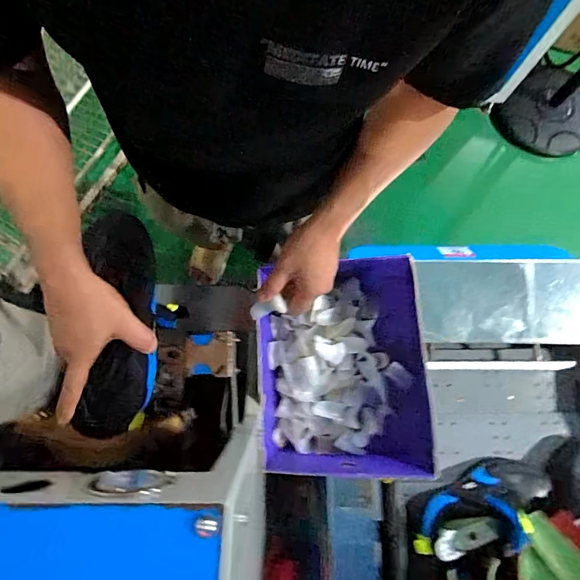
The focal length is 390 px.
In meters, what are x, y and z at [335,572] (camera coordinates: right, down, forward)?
(0.075, 0.467, 0.687)

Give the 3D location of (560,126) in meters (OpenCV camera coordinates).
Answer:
(1.112, -0.674, 1.573)

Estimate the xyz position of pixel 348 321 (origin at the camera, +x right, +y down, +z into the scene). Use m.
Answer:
(0.101, 0.052, 0.675)

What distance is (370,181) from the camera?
45.2 centimetres

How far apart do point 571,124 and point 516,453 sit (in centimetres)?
147.5

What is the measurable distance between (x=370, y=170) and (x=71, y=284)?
1.162ft

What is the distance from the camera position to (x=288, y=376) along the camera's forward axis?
683 mm

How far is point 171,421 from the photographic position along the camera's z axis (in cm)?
49.4

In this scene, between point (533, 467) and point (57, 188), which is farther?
point (533, 467)

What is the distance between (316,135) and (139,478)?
42.9 centimetres

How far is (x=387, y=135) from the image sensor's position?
0.44 metres

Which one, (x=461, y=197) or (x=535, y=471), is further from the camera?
(x=461, y=197)

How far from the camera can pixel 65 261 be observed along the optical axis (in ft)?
1.30

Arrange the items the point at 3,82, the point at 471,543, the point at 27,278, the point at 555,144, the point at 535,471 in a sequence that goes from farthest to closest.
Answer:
1. the point at 555,144
2. the point at 27,278
3. the point at 535,471
4. the point at 471,543
5. the point at 3,82

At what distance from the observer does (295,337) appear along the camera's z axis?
0.69m

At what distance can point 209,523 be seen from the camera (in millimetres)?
228

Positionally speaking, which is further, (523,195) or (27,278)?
(523,195)

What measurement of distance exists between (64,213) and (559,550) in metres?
0.83

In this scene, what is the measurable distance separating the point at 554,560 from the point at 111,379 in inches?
27.28

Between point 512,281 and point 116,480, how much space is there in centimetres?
75.2

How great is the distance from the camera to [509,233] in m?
1.58

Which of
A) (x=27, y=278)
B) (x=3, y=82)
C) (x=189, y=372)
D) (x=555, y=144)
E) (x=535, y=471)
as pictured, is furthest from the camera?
(x=555, y=144)

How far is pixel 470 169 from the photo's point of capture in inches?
63.48
